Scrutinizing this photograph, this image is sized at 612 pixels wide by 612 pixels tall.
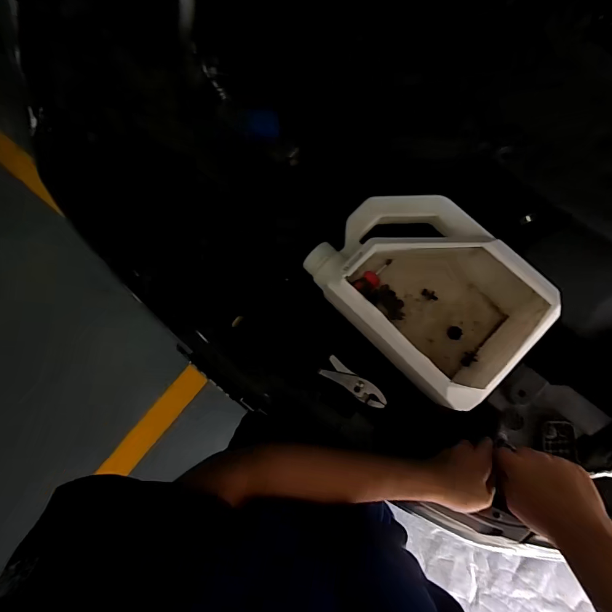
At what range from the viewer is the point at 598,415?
496 mm

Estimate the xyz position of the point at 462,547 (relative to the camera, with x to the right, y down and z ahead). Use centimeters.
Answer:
(57.0, 87.8, 126.5)

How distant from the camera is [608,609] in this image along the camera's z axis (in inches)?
12.72

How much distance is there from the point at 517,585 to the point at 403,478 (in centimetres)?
136.6

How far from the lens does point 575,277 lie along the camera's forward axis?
578mm

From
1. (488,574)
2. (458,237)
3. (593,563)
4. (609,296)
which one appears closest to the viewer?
(593,563)

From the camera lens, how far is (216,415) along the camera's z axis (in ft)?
4.531

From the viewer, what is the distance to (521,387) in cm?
49.9

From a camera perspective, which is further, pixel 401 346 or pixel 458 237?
pixel 458 237

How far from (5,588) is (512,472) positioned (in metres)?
0.467

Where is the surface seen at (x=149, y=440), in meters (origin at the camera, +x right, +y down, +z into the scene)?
(-0.564, 0.486, 1.246)

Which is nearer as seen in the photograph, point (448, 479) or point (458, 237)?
point (448, 479)

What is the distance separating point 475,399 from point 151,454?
1.216 m

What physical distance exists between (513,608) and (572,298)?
4.317 ft

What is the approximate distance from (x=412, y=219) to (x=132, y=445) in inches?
47.48

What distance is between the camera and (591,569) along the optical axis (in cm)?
33.7

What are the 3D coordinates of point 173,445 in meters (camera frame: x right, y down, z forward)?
(-0.497, 0.523, 1.294)

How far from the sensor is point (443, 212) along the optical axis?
18.77 inches

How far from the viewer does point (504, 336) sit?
0.493 metres

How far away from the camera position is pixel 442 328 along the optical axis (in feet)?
1.670

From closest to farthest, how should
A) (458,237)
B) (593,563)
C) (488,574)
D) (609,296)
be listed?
1. (593,563)
2. (458,237)
3. (609,296)
4. (488,574)

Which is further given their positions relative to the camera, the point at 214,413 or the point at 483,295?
the point at 214,413

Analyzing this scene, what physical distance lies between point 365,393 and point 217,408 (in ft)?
3.359
